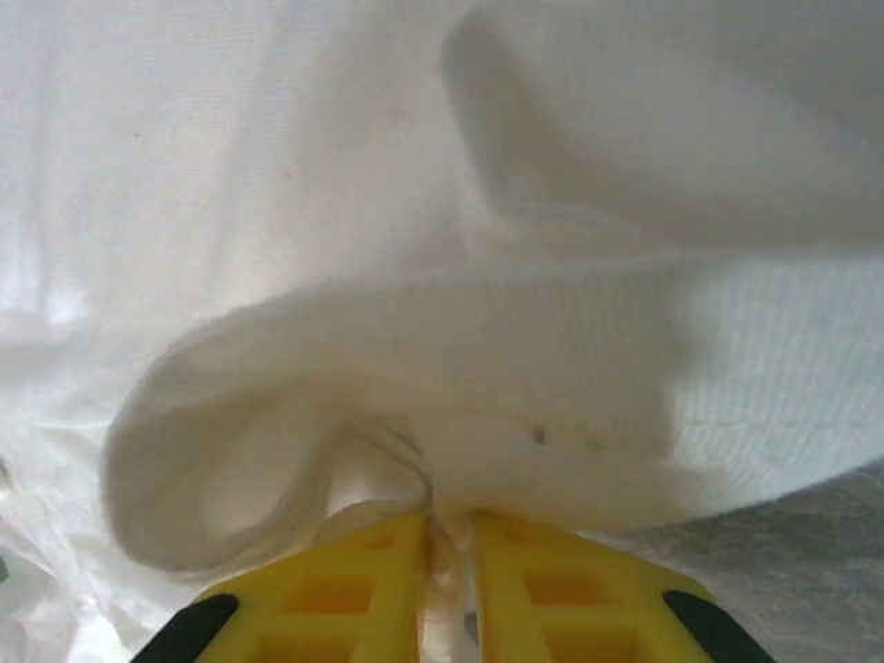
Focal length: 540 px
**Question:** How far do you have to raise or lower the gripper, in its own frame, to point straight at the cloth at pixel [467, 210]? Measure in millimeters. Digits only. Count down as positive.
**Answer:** -55

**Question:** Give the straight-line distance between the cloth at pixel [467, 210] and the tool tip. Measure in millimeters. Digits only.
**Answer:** 55

